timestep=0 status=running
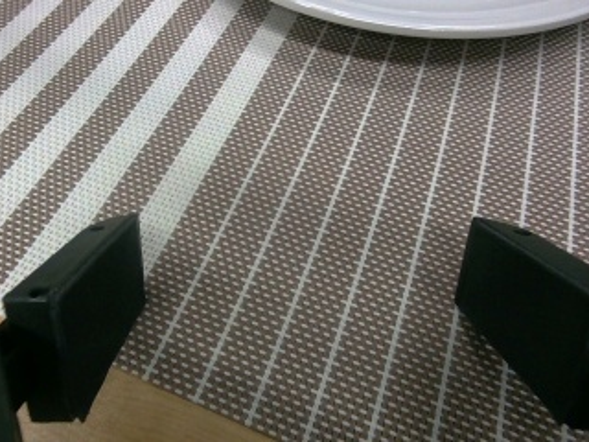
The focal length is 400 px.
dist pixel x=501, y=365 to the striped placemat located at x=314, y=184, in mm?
approx. 65 mm
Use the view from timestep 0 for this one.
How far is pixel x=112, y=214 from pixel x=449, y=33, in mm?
approx. 115 mm
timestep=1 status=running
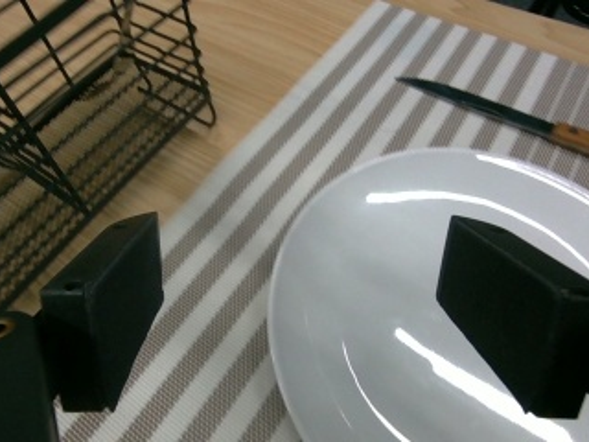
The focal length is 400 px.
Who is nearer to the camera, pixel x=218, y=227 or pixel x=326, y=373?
pixel x=326, y=373
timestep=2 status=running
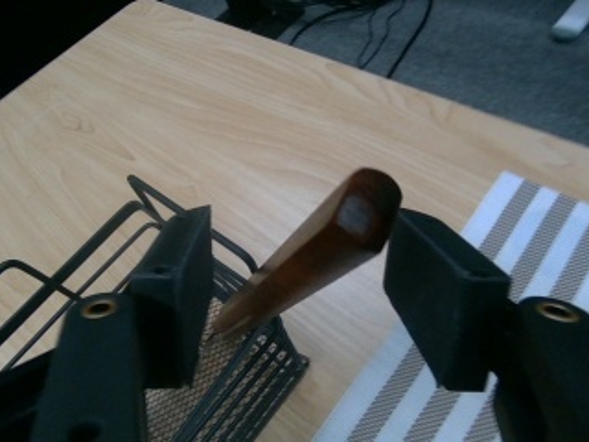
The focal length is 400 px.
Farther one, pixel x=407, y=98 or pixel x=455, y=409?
pixel x=407, y=98
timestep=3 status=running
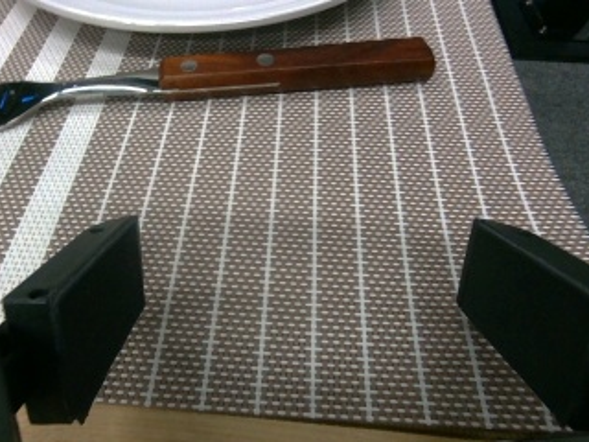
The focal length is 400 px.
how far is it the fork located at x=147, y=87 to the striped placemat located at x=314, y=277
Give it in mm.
approx. 87 mm
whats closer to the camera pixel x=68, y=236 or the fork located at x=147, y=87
pixel x=68, y=236
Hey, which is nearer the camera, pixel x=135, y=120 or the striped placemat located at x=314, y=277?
the striped placemat located at x=314, y=277
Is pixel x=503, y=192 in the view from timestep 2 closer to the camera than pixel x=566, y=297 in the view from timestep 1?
no
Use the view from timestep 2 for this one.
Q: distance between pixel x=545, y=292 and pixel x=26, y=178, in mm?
approx. 438 mm
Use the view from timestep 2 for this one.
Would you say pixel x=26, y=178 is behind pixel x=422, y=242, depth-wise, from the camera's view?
yes
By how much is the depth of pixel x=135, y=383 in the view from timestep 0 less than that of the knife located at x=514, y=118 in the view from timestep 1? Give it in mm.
191 mm
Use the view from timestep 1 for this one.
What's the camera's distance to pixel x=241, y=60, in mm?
approx. 314 mm
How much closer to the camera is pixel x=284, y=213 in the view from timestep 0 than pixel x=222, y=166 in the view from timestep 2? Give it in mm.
229 mm
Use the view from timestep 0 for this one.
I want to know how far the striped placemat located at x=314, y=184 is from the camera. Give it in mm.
approx. 118 mm
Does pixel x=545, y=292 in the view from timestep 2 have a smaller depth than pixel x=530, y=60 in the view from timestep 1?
yes
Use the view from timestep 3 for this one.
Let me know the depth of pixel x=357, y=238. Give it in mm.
approx. 117 mm
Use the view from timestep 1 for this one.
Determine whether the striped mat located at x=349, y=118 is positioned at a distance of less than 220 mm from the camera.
no
